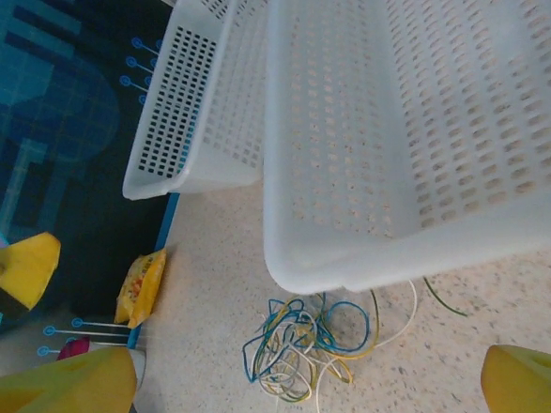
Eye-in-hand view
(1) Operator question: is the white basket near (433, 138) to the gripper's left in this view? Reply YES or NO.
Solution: NO
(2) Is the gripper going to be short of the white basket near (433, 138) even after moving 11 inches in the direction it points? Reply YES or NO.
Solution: NO
